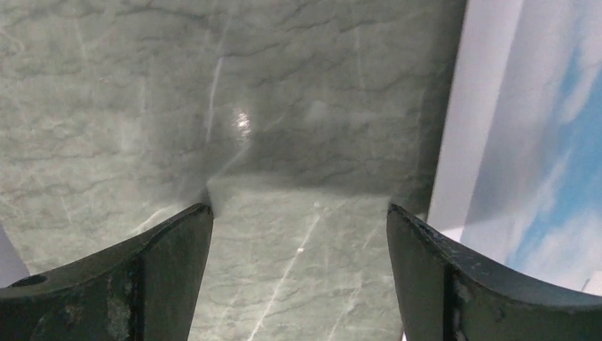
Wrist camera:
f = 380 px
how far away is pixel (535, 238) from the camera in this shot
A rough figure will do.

roughly 149 millimeters

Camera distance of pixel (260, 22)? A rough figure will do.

roughly 113 millimeters

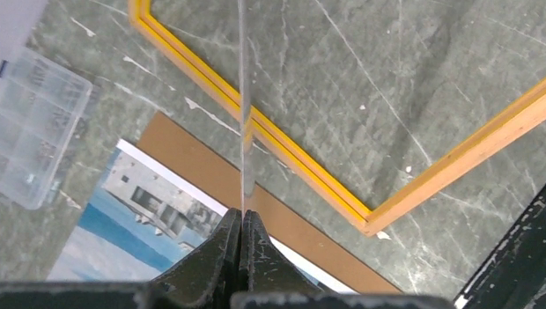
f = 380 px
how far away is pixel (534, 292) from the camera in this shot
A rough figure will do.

roughly 440 millimeters

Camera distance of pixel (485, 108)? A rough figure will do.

roughly 461 millimeters

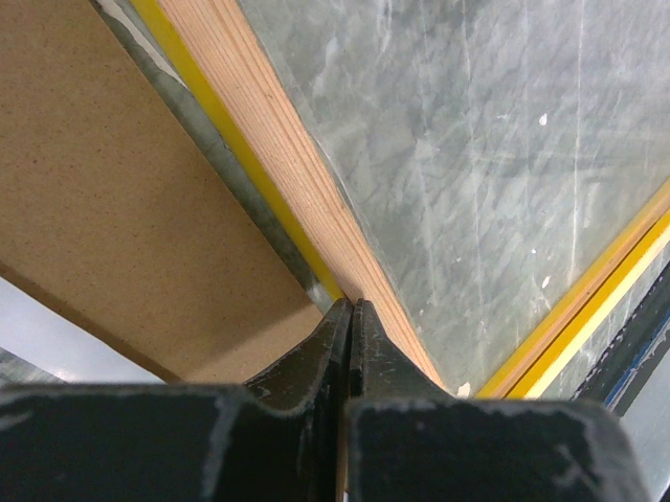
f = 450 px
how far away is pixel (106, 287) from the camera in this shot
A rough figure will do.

roughly 121 millimeters

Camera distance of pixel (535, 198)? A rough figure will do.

roughly 217 millimeters

